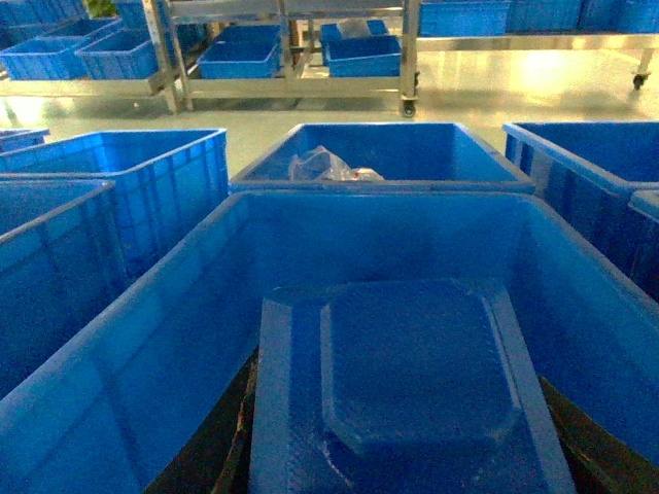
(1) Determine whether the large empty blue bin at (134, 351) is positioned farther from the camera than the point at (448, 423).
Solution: Yes.
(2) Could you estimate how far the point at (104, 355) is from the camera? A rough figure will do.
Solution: Around 224 mm.
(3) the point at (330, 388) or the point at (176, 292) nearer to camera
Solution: The point at (330, 388).
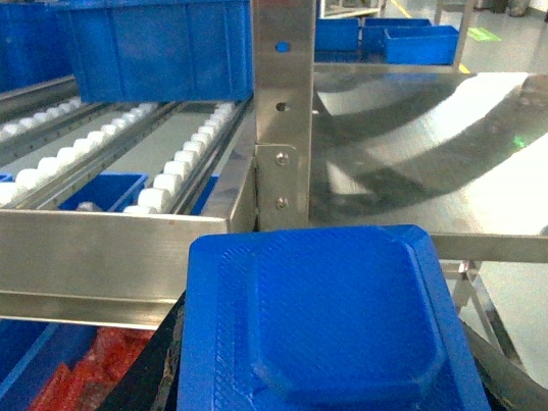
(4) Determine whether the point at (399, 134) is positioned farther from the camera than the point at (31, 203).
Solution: Yes.
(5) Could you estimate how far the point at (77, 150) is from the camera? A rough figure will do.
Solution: Around 492 mm.
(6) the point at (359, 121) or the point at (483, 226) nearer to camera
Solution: The point at (483, 226).
